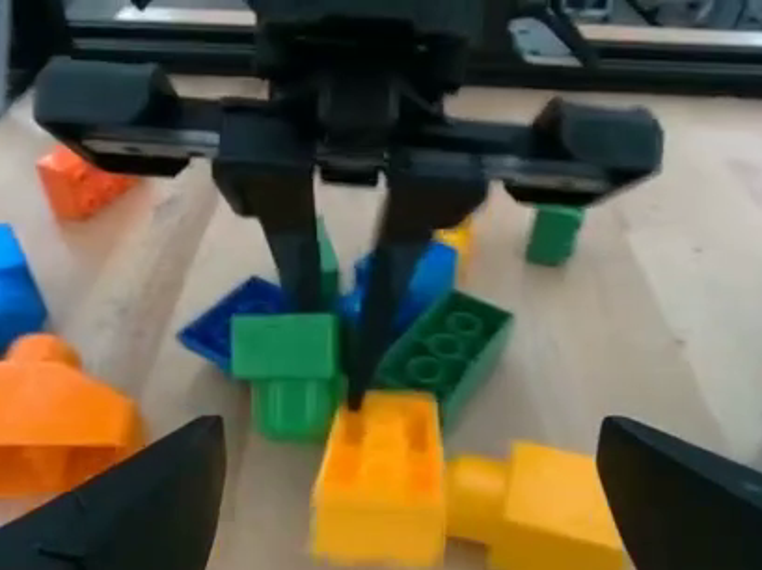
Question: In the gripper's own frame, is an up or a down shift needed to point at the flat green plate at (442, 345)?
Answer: Down

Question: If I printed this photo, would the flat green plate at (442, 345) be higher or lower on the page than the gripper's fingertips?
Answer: Higher

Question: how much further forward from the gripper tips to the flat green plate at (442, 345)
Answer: About 0.128 meters

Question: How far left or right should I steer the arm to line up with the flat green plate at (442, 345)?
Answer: 0.023 meters to the right

